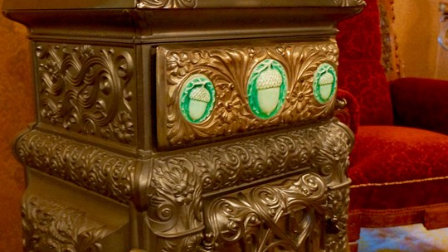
The green ceramic medallion near [267, 89] length? Use meters.
It's 0.10 metres long.

Depth reading at the green ceramic medallion near [267, 89]? Use meters.
The green ceramic medallion near [267, 89] sits about 1.45 metres away.

